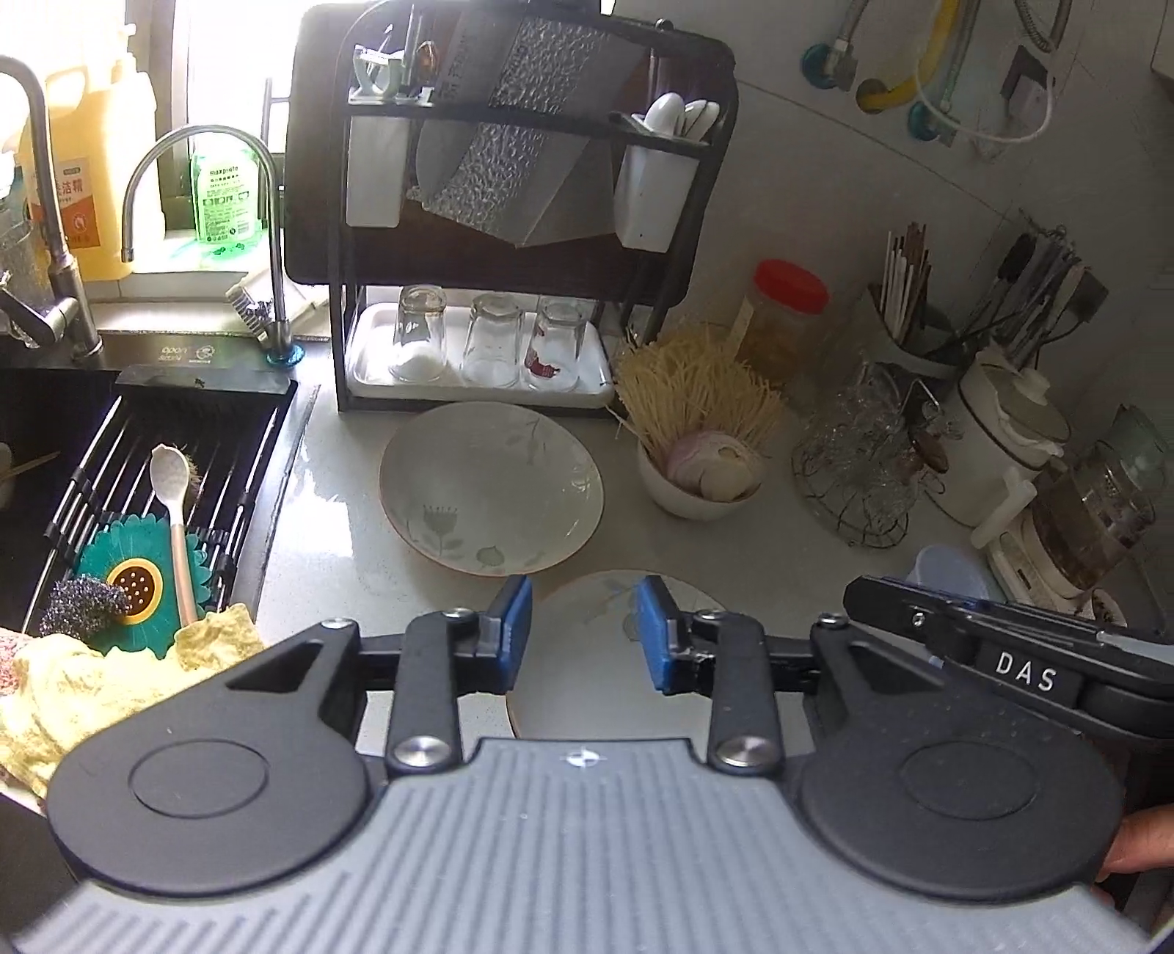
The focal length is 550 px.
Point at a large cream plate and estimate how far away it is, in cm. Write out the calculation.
Location: (492, 489)
Endpoints: (379, 489), (603, 489)
Size in pixels = 603 - 379 = 224 px
Actual size ~ 18.3 cm
Distance from the camera = focal length * actual size / size in pixels = 550 * 18.3 / 224 = 44.9 cm
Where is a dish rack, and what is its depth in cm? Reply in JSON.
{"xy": [526, 117], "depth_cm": 33.2}
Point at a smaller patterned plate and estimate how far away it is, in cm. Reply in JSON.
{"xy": [595, 676], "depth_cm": 37.0}
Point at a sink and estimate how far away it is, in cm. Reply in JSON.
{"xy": [139, 479], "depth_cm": 45.8}
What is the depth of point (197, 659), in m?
0.313
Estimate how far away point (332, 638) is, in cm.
8.8
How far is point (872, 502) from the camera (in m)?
0.504
